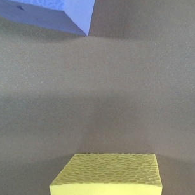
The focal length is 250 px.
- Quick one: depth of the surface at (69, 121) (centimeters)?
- ~18.6 centimeters
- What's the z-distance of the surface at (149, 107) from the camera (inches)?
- ~7.0 inches
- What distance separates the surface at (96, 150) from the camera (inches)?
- ~7.3 inches
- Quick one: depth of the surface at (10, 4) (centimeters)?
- ~13.6 centimeters
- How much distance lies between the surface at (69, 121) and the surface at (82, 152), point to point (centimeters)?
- ~2.5 centimeters
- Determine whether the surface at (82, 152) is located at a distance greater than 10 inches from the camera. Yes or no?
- no
